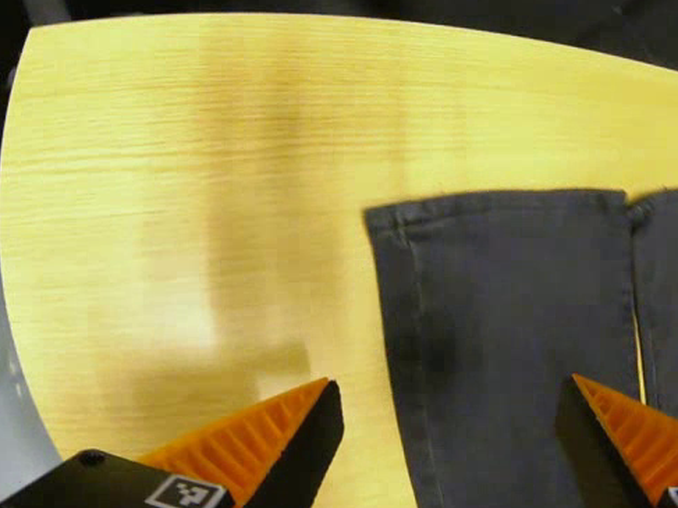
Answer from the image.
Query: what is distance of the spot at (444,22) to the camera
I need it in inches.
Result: In this image, the depth of the spot at (444,22) is roughly 24.6 in.
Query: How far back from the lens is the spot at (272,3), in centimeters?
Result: The camera sees the spot at (272,3) at a depth of 71.1 cm.
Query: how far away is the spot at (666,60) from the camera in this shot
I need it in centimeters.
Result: Measured from the camera, the spot at (666,60) is 48.0 cm away.
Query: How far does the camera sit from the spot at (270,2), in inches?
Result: The z-distance from the camera to the spot at (270,2) is 28.0 in.
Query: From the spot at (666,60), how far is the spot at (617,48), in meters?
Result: The real-world distance between the spot at (666,60) and the spot at (617,48) is approximately 0.083 m.
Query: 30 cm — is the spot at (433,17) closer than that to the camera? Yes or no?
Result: No.
